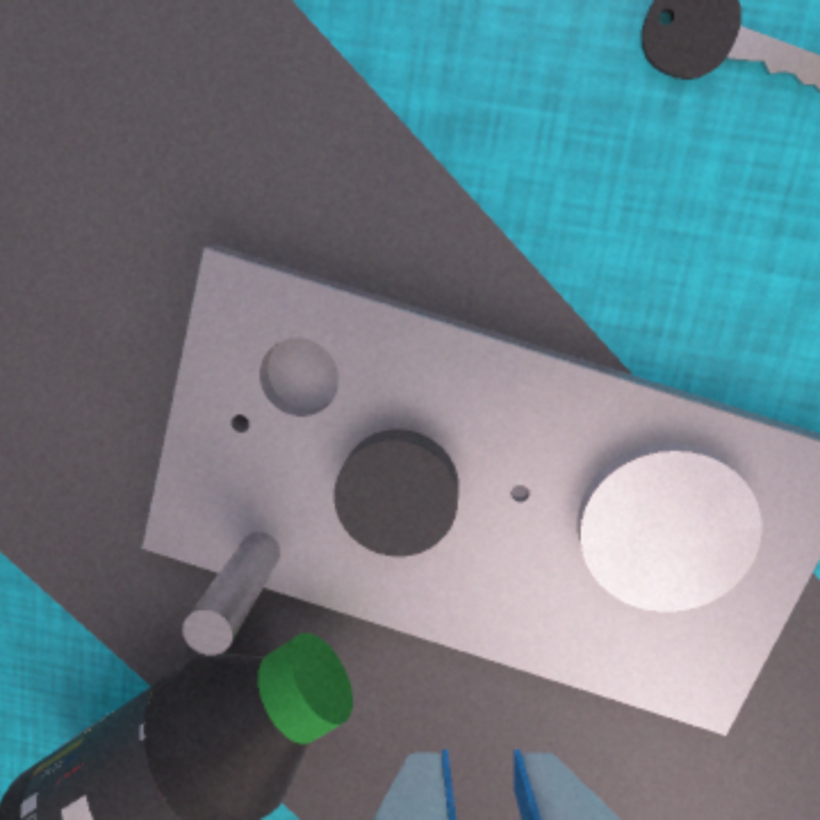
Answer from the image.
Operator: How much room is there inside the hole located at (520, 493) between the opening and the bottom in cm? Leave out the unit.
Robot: 0.4
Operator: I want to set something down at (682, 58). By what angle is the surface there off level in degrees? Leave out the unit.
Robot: 0
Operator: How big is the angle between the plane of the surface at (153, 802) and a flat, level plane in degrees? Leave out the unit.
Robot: 13
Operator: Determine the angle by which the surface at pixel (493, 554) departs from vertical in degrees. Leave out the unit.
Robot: 90
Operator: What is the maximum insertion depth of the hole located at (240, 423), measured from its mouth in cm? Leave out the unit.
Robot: 1.0
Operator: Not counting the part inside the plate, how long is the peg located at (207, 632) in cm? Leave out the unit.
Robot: 4.6
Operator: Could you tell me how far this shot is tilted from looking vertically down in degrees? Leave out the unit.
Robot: 17
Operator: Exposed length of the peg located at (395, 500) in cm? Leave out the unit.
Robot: 1.1
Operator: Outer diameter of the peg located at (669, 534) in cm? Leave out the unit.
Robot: 5.1
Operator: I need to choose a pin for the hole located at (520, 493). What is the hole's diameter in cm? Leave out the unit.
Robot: 0.6
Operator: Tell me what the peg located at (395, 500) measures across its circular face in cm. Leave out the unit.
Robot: 3.7
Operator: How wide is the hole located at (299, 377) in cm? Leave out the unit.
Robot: 2.4
